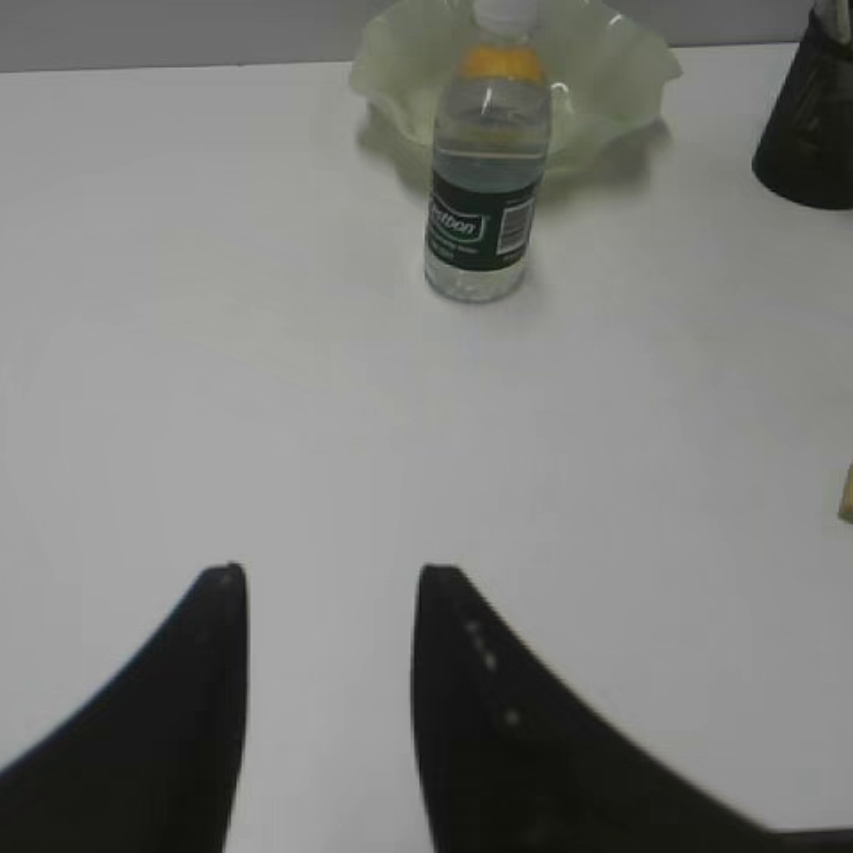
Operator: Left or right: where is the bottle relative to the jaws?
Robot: right
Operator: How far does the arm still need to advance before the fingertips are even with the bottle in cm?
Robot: approx. 34.1cm
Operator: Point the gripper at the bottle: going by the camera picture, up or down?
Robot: up
